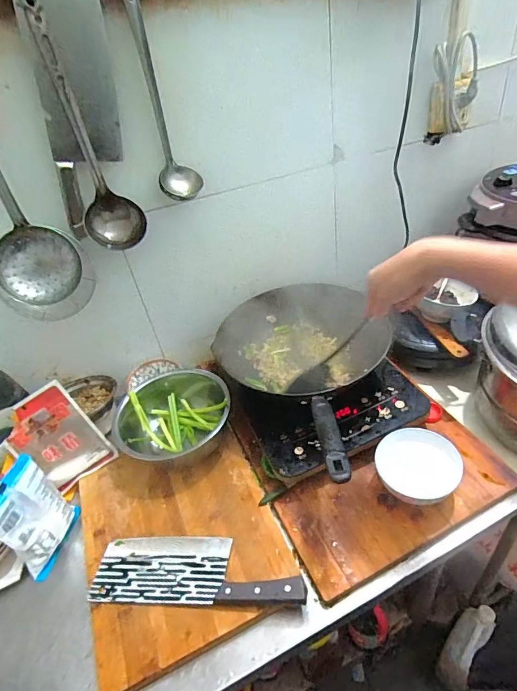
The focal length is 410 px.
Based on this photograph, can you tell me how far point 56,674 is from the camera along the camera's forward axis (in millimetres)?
536

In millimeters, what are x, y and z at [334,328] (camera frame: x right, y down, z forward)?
(166, -37, 881)

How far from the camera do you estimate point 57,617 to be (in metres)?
0.601

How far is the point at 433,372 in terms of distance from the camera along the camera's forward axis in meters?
0.858

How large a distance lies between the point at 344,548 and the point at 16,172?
74.8 cm

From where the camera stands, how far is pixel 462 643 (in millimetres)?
947

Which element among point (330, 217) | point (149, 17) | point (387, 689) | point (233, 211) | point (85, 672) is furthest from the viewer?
point (387, 689)

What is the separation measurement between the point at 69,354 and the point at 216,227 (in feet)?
1.287

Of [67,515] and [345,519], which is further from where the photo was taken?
[67,515]

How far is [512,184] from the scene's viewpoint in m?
0.872

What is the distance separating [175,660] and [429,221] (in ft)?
4.083

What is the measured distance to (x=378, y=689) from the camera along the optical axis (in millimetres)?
1120

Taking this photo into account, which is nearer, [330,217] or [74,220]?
[74,220]

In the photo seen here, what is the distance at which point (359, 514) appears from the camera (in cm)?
62.2

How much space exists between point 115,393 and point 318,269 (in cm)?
54.1

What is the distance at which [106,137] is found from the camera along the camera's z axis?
0.650 metres

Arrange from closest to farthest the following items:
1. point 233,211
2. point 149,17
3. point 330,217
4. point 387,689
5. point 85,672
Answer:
point 85,672 → point 149,17 → point 233,211 → point 330,217 → point 387,689

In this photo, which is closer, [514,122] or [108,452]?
[108,452]

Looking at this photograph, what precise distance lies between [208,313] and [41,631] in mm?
621

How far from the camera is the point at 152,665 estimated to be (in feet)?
1.664

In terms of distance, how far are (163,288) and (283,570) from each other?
58.3 cm

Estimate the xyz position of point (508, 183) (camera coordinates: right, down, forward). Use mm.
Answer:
(551, -356, 880)

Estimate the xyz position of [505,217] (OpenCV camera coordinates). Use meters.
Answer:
(0.523, -0.269, 0.845)
